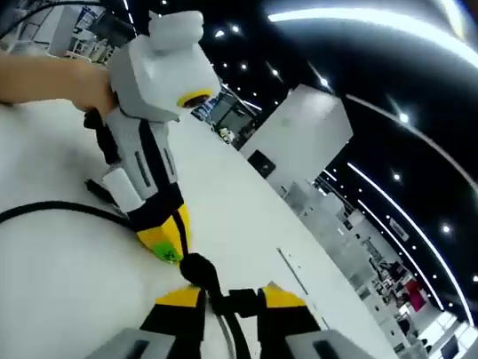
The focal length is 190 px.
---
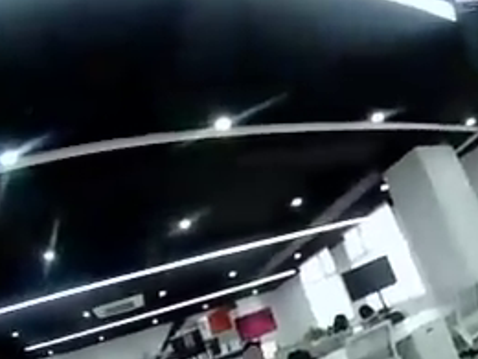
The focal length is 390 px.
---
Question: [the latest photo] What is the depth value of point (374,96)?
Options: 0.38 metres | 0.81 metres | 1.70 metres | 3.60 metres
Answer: 3.60 metres

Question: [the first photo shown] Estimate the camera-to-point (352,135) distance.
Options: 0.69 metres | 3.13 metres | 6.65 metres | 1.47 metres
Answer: 3.13 metres

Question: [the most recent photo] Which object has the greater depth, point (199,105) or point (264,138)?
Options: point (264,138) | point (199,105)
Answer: point (264,138)

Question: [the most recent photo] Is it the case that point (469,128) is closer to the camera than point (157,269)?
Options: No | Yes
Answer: Yes

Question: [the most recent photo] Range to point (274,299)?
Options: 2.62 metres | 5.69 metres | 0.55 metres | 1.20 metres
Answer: 5.69 metres

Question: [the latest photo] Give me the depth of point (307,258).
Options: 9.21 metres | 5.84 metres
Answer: 5.84 metres

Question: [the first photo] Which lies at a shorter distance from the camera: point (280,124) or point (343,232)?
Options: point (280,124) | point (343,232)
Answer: point (343,232)

